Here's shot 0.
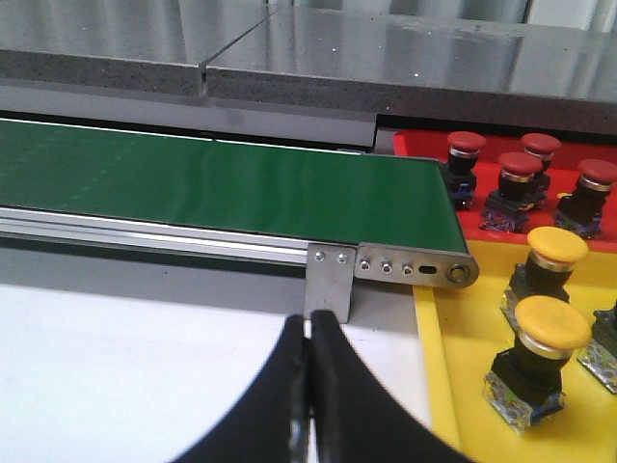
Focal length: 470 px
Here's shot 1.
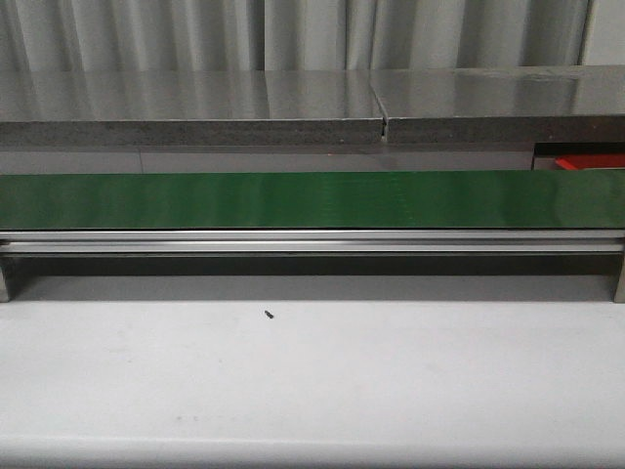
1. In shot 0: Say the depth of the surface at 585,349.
The distance between the lens and the surface at 585,349 is 32.6 centimeters.
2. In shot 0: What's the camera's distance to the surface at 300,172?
The camera sees the surface at 300,172 at a depth of 41.0 centimeters.
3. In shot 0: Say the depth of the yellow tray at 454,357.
The range from the camera to the yellow tray at 454,357 is 32.9 centimeters.
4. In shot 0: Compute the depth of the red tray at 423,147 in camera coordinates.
The red tray at 423,147 lies at roughly 61.4 centimeters from the camera.
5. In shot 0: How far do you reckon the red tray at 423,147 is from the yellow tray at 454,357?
Measured in 3D, the distance from the red tray at 423,147 to the yellow tray at 454,357 is 34.6 centimeters.
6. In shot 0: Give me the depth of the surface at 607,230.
Measured from the camera, the surface at 607,230 is 48.3 centimeters away.
